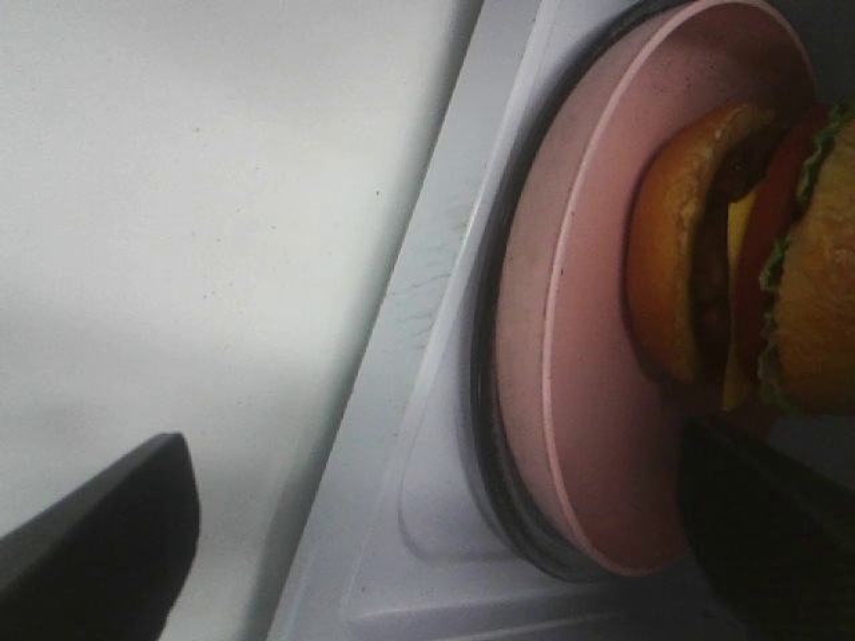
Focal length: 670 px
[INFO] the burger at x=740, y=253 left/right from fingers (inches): right 4.0
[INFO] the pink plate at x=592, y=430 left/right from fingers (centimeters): right 6.4
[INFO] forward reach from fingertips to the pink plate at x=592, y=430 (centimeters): 11.6
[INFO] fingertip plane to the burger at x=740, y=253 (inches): 3.9
